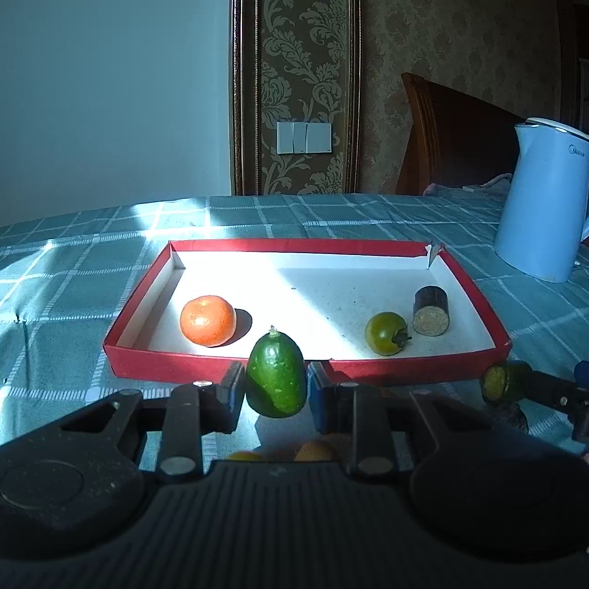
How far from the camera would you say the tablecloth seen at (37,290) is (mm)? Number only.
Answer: 337
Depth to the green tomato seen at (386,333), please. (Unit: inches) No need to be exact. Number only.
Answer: 10
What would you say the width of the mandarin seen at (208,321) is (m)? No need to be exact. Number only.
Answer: 0.04
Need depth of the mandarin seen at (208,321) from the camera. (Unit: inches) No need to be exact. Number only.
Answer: 10
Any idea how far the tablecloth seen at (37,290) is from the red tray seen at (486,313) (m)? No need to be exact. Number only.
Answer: 0.49
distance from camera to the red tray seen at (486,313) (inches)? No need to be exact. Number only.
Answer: 10
